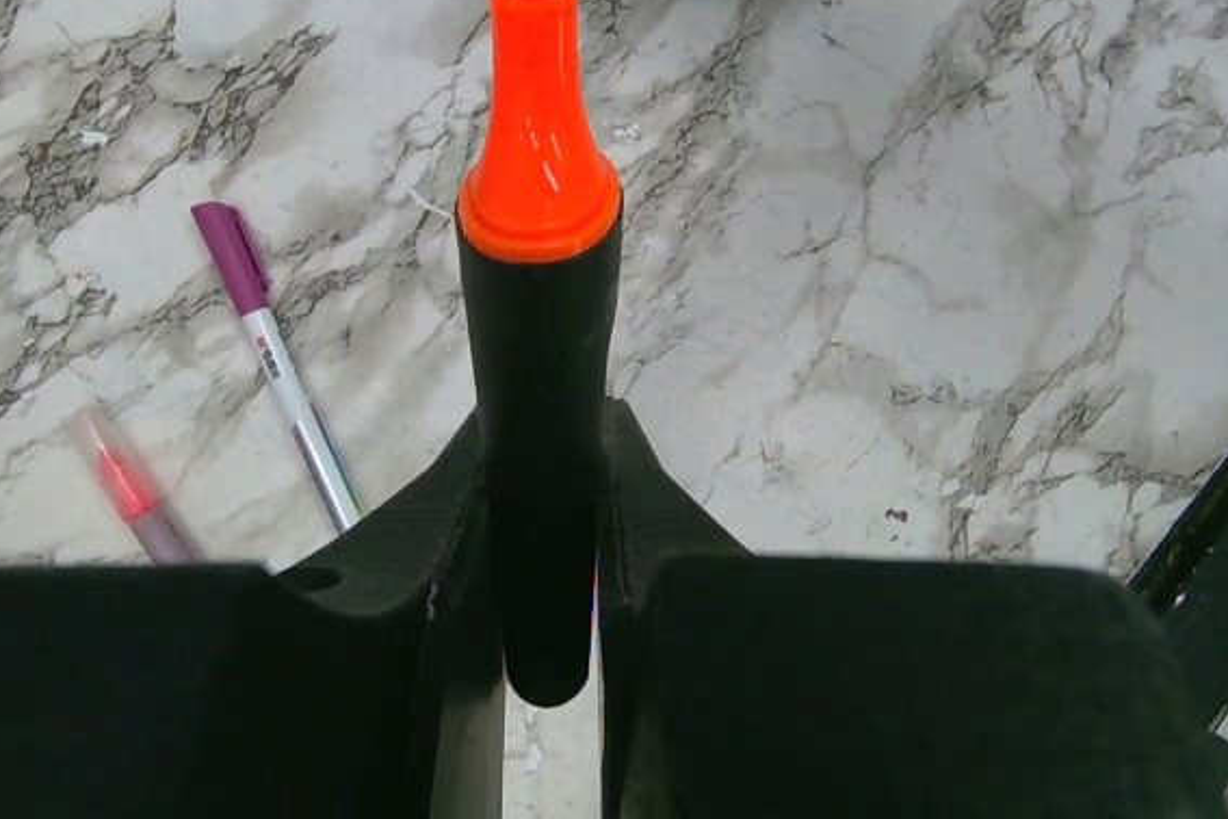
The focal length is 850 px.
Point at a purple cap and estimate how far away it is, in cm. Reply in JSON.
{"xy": [221, 224], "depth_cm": 29.0}
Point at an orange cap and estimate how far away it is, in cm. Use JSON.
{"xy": [542, 196], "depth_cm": 7.7}
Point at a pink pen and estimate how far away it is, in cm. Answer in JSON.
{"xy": [120, 471], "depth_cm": 27.9}
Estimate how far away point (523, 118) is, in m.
0.08
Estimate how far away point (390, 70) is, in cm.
31.9
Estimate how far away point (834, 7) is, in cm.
35.6
